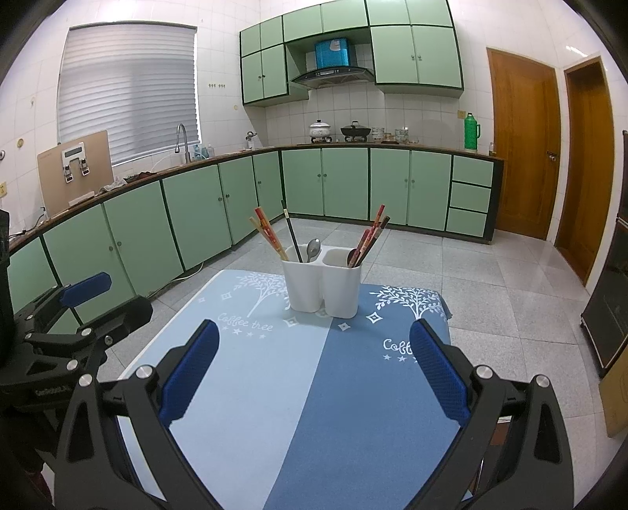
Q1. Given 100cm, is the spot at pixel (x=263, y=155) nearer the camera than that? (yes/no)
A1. no

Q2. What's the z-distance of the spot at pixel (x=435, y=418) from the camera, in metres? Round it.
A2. 0.25

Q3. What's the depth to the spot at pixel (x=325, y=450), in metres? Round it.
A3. 0.23

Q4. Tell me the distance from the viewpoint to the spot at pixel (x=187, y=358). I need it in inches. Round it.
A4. 3

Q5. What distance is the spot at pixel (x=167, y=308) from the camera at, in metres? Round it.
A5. 1.28

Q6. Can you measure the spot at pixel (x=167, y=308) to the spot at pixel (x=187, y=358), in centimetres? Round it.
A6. 151

